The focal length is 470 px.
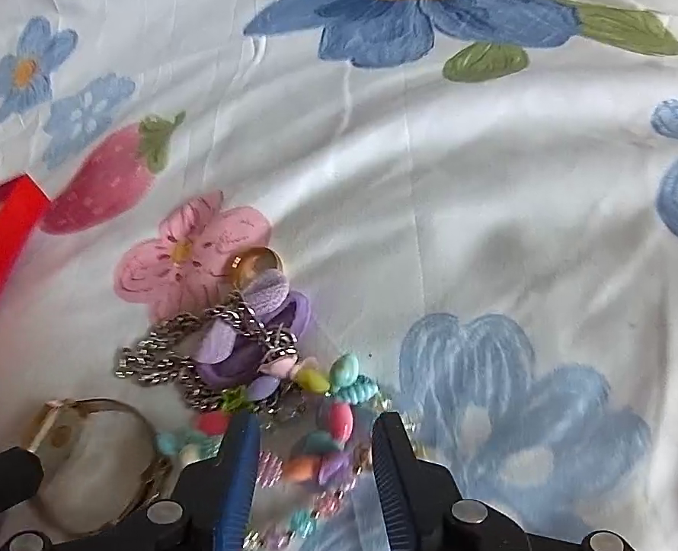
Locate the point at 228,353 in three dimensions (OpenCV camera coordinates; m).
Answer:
(-0.041, 0.029, 0.168)

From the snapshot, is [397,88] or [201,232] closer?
[201,232]

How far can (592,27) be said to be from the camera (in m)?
0.256

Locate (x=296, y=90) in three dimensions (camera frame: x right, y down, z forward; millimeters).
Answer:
(-25, -117, 278)

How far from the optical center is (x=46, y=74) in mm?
409

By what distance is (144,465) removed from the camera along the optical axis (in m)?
0.152

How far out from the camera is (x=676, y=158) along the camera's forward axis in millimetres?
172

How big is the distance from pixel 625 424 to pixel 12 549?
159 mm

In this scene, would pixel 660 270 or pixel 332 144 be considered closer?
pixel 660 270

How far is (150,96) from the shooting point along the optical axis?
34.2cm

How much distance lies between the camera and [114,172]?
0.963ft

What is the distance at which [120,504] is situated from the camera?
14.2 cm

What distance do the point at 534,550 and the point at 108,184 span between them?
1.020 ft

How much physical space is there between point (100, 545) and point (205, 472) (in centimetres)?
2.9

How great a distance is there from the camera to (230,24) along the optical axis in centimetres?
36.7

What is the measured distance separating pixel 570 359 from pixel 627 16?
281 millimetres

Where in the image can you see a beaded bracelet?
(333, 451)

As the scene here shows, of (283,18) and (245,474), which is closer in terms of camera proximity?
(245,474)
